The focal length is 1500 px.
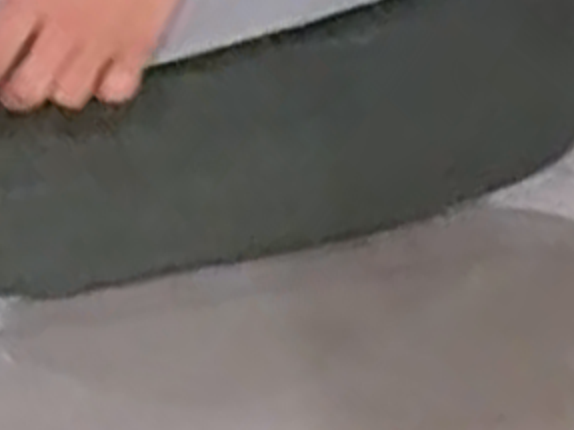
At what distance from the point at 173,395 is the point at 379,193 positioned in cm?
19.2

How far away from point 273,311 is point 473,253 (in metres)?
0.139

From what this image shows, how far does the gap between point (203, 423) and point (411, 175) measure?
0.217m

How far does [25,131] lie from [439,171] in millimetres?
271

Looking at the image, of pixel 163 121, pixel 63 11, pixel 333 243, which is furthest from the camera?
pixel 333 243

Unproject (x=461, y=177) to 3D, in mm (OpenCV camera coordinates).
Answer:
(113, -25, 983)

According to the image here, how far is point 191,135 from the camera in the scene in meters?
0.914

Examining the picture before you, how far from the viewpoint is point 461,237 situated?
99.7 centimetres

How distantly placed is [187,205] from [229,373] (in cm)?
11.0

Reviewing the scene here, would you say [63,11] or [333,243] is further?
[333,243]

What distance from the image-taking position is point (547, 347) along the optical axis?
0.916 meters

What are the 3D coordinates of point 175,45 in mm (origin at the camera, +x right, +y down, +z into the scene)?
(-64, -97, 862)

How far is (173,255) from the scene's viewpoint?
3.195 ft

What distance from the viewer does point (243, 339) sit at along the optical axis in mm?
947

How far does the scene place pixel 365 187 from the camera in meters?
0.973

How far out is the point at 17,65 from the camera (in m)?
0.823

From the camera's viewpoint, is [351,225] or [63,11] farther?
[351,225]

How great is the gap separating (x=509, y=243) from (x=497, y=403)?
0.138 meters

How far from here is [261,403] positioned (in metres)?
0.905

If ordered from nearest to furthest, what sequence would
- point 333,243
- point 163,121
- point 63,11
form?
point 63,11 → point 163,121 → point 333,243

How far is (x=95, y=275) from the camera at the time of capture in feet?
3.170

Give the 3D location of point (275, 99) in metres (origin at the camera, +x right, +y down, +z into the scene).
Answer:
(-0.007, -0.070, 0.911)

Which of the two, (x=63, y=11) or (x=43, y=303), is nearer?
(x=63, y=11)
